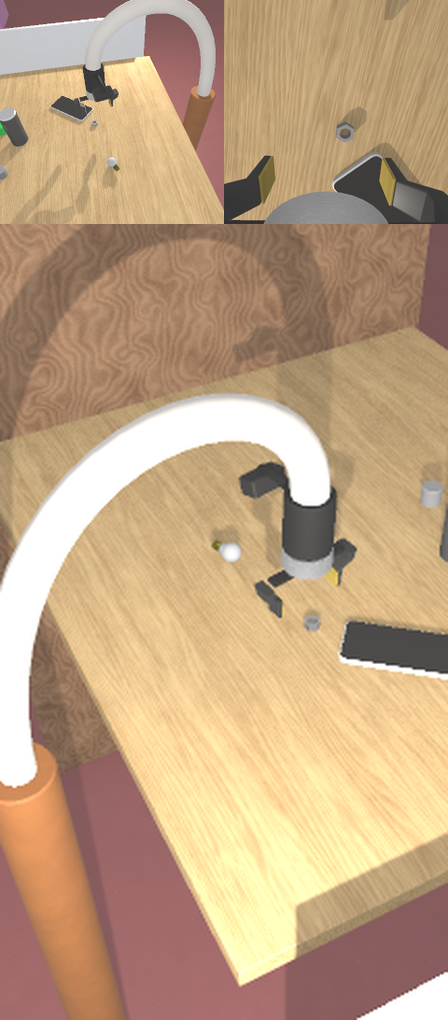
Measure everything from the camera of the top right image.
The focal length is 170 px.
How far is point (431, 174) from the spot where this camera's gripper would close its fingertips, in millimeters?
160

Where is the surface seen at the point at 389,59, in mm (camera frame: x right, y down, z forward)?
(57, -55, 182)

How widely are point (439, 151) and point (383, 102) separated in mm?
99

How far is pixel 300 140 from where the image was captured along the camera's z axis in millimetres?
203

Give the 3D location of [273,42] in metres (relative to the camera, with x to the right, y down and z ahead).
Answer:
(-0.064, -0.070, 0.172)

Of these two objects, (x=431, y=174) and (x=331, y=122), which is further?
(x=431, y=174)

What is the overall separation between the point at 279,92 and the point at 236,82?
4.7 cm

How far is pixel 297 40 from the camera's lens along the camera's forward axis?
0.173 metres

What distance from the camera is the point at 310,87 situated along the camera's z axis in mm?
186

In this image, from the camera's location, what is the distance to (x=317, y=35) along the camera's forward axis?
17.2 cm

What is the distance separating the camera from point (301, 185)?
22.0 cm

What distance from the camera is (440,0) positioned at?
0.553 feet

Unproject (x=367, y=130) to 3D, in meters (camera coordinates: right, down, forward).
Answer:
(0.038, 0.022, 0.203)

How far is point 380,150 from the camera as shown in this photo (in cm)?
21.1

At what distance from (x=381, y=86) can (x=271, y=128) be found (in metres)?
0.135

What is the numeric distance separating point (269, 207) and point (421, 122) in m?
0.224

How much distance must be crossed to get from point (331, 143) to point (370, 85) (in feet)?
0.268

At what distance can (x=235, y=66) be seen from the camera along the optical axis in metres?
0.177

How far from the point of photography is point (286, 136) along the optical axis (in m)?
0.201

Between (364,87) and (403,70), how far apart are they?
44 mm

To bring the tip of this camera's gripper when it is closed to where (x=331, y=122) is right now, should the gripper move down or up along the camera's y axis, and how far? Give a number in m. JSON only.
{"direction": "up", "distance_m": 0.033}
